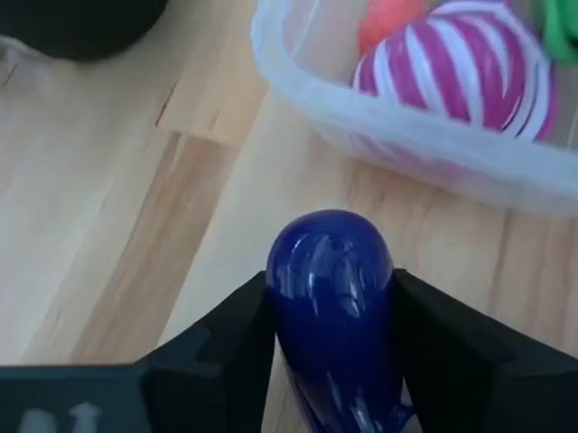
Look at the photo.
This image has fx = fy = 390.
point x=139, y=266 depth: 0.14 m
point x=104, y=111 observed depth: 0.17 m
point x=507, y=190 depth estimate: 0.12 m
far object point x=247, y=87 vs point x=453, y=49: point x=247, y=87
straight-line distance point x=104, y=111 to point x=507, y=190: 0.16 m
